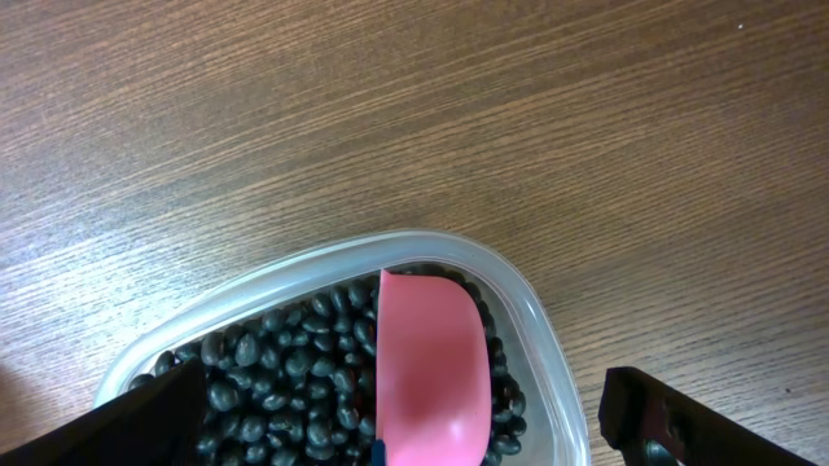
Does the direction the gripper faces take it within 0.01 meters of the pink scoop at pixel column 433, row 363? no
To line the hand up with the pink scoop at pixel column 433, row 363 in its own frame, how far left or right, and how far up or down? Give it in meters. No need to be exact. Shift 0.01 meters right and 0.02 meters down.
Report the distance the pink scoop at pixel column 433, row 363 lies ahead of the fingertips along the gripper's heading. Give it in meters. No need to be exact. 0.03 meters ahead.
